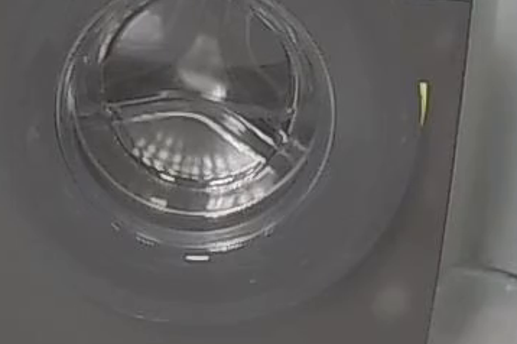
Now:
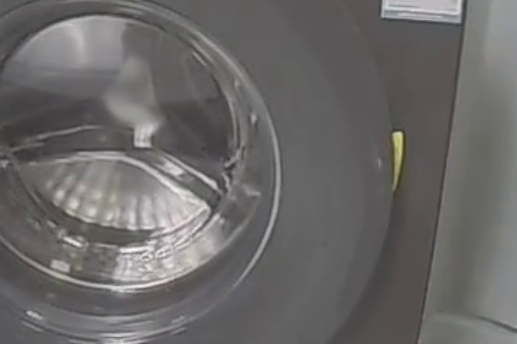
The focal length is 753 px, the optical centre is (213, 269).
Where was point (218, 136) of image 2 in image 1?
[275, 94]
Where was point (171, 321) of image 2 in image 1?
[242, 237]
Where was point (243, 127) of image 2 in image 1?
[299, 83]
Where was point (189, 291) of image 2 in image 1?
[254, 216]
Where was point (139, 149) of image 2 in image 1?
[210, 107]
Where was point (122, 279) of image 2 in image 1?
[201, 208]
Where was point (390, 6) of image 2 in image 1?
out of view
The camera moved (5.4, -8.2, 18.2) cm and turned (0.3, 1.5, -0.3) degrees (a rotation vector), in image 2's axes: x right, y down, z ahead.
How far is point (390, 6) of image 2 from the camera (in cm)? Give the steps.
Match in image 1: out of view, so can't triangulate
Depth ~ 56.4 cm
